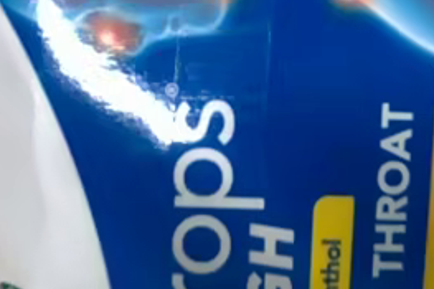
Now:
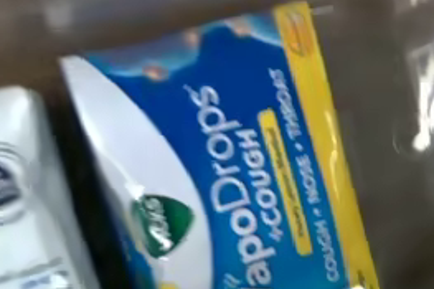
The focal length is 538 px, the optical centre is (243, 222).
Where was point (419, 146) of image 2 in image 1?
hidden
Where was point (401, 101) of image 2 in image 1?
hidden
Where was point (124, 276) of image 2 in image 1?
out of view
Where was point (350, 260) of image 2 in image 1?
out of view
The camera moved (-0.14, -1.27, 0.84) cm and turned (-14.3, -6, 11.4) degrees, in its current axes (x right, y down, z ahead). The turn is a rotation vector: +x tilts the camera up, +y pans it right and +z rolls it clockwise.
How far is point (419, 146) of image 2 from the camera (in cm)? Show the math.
Match in image 1: hidden, so can't triangulate
Estimated depth ≈ 22.2 cm
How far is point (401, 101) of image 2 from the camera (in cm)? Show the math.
Match in image 1: hidden, so can't triangulate
Estimated depth ≈ 21.8 cm
